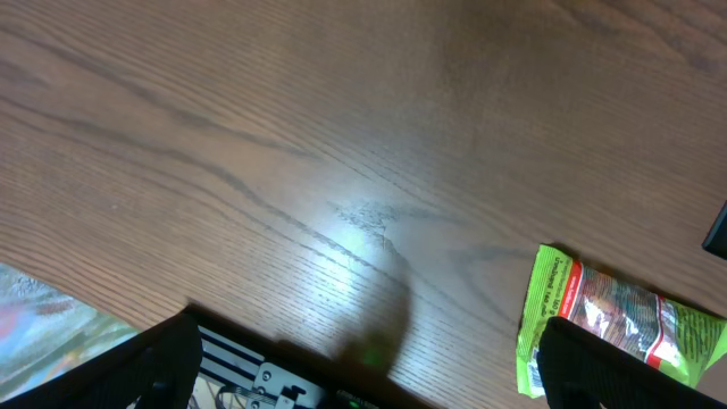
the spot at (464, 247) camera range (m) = 0.34
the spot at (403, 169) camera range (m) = 0.33
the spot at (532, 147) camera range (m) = 0.31
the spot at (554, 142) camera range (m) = 0.31
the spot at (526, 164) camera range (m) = 0.31
